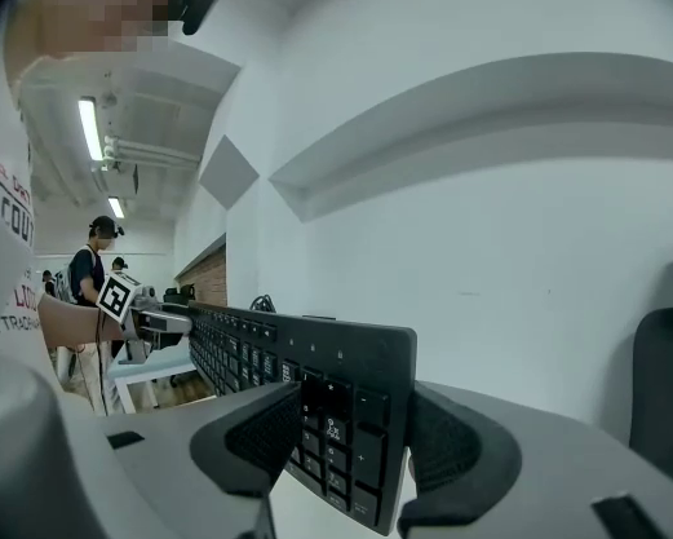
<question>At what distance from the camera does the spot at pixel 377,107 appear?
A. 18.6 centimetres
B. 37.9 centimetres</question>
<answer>B</answer>
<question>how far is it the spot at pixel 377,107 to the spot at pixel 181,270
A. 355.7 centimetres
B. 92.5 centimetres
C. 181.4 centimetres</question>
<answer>A</answer>
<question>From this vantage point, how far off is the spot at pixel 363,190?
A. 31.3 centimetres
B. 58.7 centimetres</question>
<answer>B</answer>
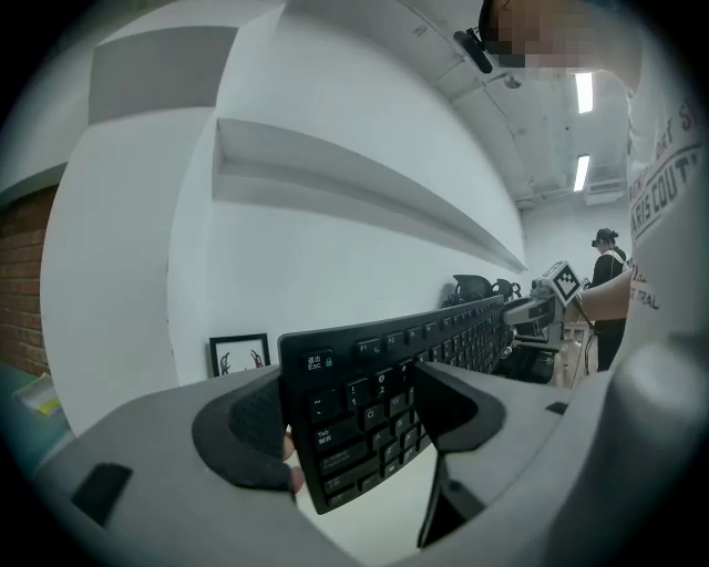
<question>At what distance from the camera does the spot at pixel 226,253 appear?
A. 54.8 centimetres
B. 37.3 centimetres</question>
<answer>B</answer>
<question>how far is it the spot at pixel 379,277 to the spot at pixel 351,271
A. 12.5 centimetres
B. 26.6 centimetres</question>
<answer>A</answer>
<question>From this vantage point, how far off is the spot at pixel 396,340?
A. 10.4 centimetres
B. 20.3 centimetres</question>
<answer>A</answer>
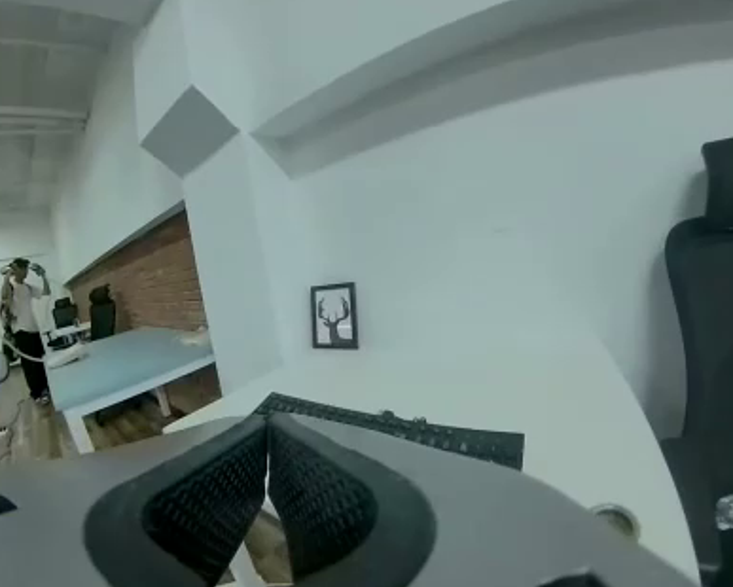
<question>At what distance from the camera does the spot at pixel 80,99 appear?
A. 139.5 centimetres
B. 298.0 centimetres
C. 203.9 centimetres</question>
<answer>A</answer>
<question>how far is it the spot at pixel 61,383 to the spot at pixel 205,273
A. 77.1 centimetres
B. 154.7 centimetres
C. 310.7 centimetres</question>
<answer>A</answer>
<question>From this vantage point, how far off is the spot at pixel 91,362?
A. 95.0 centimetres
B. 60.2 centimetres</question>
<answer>A</answer>
